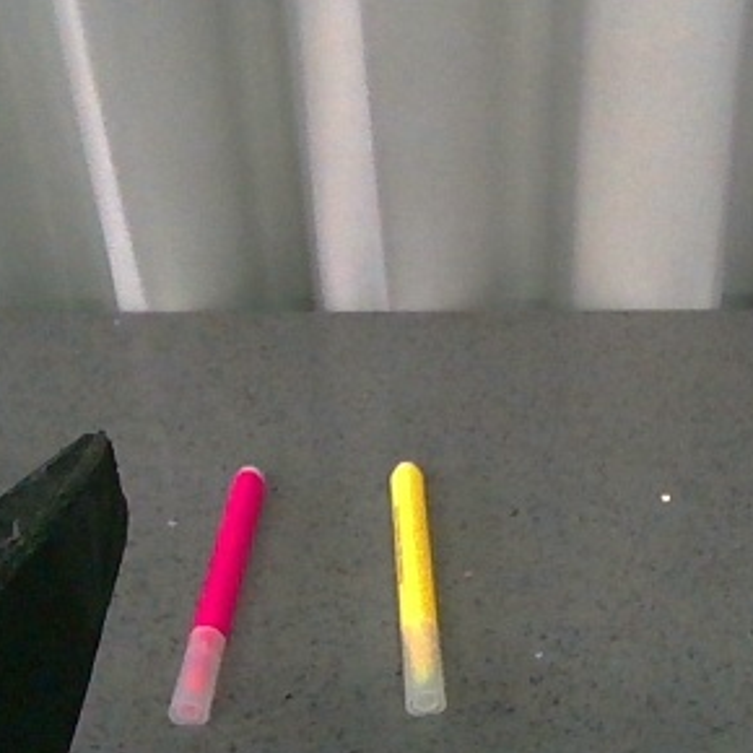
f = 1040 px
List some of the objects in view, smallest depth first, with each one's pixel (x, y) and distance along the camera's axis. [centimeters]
pink marker: [209, 634]; 42.1 cm
yellow marker: [419, 616]; 43.1 cm

